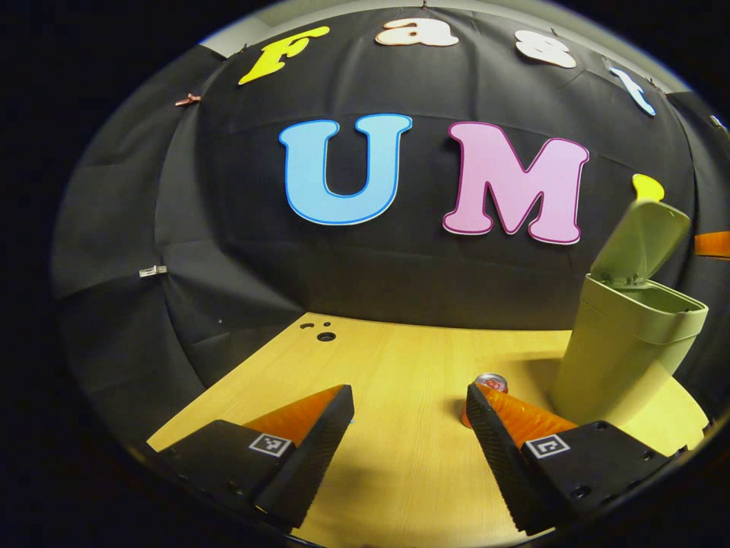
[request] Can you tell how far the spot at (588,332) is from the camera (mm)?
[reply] 247
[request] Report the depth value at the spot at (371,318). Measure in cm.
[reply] 72.6
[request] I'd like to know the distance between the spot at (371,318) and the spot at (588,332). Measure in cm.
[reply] 58.0
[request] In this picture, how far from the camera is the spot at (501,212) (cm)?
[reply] 48.1
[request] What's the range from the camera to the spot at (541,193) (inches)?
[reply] 16.9
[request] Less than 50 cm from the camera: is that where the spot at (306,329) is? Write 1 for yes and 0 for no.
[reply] 0
